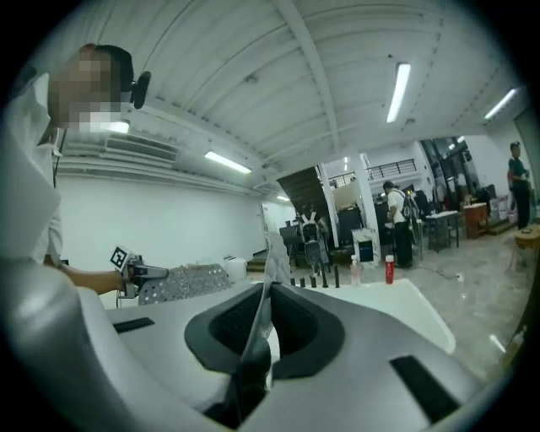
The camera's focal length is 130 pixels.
Tell me if the spot at pixel (379, 253) is beyond 400 cm from the camera. (Y/N)
N.
the depth at the spot at pixel (248, 193)?
424 cm.
As seen in the photo, which lies farther from the camera: the spot at pixel (335, 184) or the spot at pixel (337, 218)?
The spot at pixel (335, 184).
Please compute the straight-line distance between the spot at pixel (379, 253) and the spot at pixel (248, 193).
398 cm.
What's the range from the camera to the spot at pixel (293, 134)?
225 cm.
Depth reading at the spot at pixel (381, 207)?
237 cm.
Estimate how far the spot at pixel (337, 218) lies from the spot at pixel (382, 247) in the physical scene.
134 cm.
How far back from the lens is the spot at pixel (382, 247)?
233 cm.
